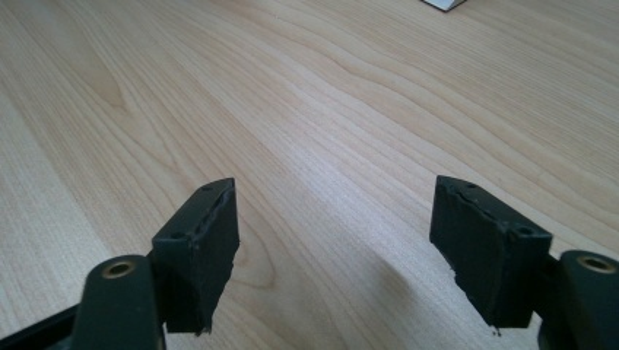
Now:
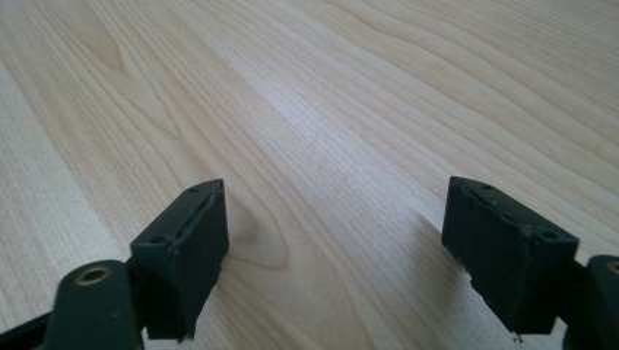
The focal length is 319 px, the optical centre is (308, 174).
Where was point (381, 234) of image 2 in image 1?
[356, 255]
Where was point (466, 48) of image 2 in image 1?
[429, 91]
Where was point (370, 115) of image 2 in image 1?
[346, 150]
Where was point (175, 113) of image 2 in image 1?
[173, 148]
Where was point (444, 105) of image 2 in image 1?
[410, 141]
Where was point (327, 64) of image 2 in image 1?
[309, 104]
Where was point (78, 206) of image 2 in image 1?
[84, 234]
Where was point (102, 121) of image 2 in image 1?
[106, 156]
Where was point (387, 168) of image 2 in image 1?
[361, 197]
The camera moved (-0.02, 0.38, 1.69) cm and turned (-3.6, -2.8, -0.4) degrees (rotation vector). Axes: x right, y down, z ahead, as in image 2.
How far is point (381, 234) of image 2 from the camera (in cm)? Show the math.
In image 1: (356, 255)
Lens distortion: small
With the camera's turn undone = (356, 255) rotated by (3.6, 2.8, 0.4) degrees = (371, 235)
Shift in x = 371 - 381 = -10 px
Pixels from centre = 371 - 308 = 63 px
Depth = (focal length * move right - pixels from centre * move ahead) / shift = (319 * (-0.02) - 63 * 1.69) / (-10) = (-6.38 - 106.47) / (-10) = -112.85 / (-10) = 11.3 cm
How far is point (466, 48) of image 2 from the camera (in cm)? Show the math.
In image 1: (429, 91)
Lens distortion: small
With the camera's turn undone = (429, 91) rotated by (3.6, 2.8, 0.4) degrees = (450, 68)
Shift in y = 68 - 48 = 20 px
Pixels from centre = 68 - 174 = -106 px
Depth = (focal length * move down - pixels from centre * move ahead) / shift = (319 * 0.38 - (-106) * 1.69) / 20 = (121.22 - (-179.14)) / 20 = 300.36 / 20 = 15.0 cm
